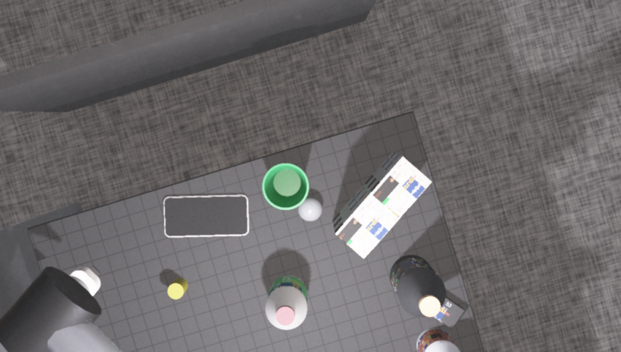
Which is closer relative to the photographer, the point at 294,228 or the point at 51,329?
the point at 51,329

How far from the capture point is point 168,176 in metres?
2.50

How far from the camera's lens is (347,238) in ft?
5.43

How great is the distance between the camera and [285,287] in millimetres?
1734

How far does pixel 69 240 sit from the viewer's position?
73.69 inches

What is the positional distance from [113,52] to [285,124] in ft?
2.99

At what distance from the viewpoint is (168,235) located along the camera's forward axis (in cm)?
186.3

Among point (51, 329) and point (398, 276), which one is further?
point (398, 276)

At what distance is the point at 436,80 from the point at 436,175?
0.732 feet

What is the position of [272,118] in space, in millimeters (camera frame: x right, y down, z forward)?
(-90, -135, 2493)

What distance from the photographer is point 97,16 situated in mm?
2481

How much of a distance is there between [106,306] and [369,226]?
52.7cm

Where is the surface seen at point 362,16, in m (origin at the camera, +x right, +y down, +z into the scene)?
(0.113, -0.347, 2.318)

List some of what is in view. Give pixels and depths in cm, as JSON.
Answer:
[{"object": "ball", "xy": [310, 209], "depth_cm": 182.5}, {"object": "phone", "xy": [206, 215], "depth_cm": 186.1}]

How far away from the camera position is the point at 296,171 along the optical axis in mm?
1834

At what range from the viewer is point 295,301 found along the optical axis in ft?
5.60

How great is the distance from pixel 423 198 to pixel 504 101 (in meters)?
0.71

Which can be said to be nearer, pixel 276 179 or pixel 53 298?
pixel 53 298
